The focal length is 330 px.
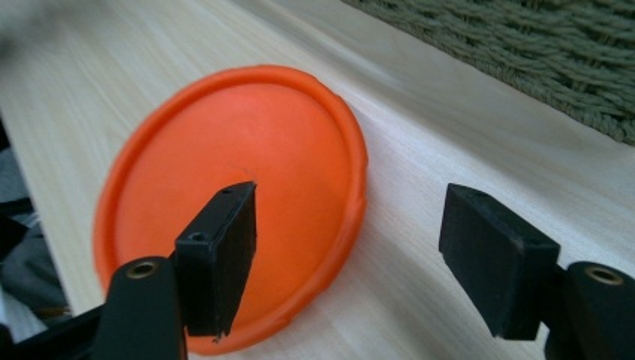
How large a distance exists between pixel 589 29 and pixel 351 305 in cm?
13.9

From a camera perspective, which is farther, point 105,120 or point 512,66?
point 105,120

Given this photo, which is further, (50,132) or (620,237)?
(50,132)

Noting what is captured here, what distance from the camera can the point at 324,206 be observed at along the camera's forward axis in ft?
0.489

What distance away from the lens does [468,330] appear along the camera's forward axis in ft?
0.413

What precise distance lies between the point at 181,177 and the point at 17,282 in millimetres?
248

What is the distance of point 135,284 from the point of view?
61mm

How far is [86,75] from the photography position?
0.276 metres

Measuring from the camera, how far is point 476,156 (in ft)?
0.496

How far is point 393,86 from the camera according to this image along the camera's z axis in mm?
180

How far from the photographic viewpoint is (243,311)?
144 millimetres

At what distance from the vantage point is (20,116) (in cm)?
27.9

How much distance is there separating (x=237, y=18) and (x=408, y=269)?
216 mm

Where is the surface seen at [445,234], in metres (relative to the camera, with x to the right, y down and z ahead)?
(0.039, 0.017, 0.099)

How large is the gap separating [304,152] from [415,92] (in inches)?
2.69

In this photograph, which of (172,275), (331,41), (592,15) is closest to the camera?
(172,275)

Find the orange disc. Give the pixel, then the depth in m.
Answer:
[247,173], 0.172 m

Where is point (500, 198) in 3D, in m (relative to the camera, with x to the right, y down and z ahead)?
(0.080, 0.008, 0.141)
